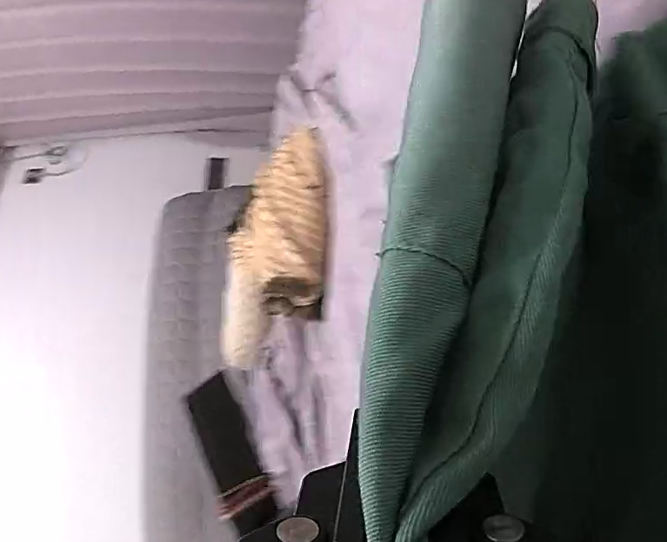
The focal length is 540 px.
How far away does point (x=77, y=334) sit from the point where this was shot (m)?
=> 1.902 meters
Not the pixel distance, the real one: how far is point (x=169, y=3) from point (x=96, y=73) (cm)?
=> 47.0 centimeters
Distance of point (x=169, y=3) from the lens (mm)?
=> 1701 millimeters
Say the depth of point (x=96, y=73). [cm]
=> 194.3 centimeters
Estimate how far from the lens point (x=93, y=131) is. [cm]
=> 226.0 centimeters
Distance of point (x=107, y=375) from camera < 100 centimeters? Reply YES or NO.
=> NO
